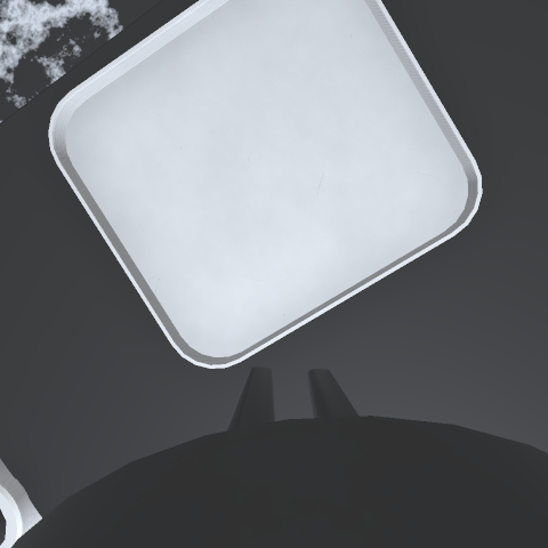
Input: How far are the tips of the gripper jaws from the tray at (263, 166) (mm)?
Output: 305 mm from the fingertips.
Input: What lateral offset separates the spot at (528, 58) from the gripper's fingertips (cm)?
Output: I'd say 19.6 cm to the right.
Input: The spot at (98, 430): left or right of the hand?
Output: For the spot at (98, 430), it's left.
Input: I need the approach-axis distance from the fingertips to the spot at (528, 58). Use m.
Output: About 0.309 m, forward only.
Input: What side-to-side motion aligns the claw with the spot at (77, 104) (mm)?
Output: Estimate: 151 mm to the left.
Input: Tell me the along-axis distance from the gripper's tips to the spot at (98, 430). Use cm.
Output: Estimated 26.8 cm.
